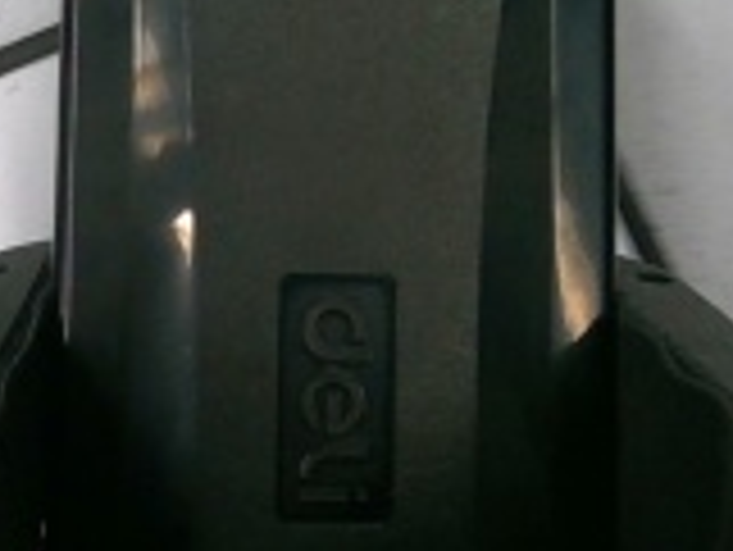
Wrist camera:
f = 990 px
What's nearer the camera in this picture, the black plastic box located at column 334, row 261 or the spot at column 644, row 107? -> The black plastic box located at column 334, row 261, I think.
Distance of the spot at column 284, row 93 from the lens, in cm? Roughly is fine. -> That's 8 cm.
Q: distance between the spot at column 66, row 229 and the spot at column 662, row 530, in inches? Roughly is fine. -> About 2 in apart.
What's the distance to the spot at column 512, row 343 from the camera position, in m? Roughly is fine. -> It's 0.08 m away.
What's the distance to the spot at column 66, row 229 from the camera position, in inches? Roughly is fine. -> That's 3 in.
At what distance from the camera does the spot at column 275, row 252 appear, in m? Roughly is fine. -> Depth: 0.08 m.
